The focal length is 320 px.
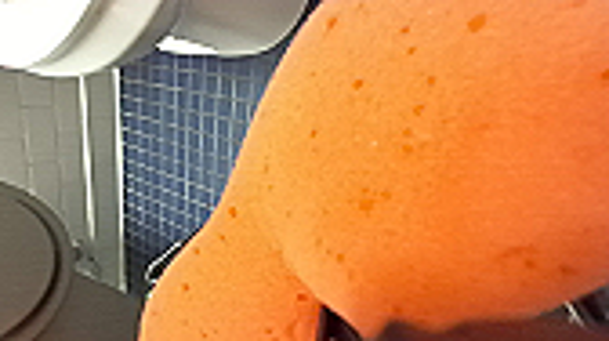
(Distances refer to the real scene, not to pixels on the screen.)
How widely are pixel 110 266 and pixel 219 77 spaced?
0.856 metres

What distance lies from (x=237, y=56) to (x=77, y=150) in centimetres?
61.7

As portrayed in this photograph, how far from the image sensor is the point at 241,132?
0.811 m

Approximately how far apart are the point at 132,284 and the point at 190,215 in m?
0.518

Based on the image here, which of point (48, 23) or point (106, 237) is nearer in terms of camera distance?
point (48, 23)

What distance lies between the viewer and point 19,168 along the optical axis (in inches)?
34.01

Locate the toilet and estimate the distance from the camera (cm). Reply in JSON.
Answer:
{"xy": [132, 23], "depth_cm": 36.4}

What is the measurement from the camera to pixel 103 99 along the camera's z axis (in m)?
1.016

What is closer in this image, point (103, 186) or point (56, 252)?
point (56, 252)

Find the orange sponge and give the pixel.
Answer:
(436, 165)

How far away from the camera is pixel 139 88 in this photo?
38.96 inches

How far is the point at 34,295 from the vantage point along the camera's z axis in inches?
8.10

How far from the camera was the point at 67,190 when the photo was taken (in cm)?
98.3

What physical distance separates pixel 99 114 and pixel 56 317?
0.979m

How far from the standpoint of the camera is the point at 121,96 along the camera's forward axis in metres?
1.042

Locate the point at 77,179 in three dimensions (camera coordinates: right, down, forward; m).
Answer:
(-0.695, 0.020, 1.004)

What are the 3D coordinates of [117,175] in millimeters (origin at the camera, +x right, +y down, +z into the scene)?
(-629, 9, 1115)

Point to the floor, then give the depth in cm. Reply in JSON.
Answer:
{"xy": [186, 157], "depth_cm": 94.1}

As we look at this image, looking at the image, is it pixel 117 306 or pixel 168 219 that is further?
pixel 168 219

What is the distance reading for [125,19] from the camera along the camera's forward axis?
0.359 meters
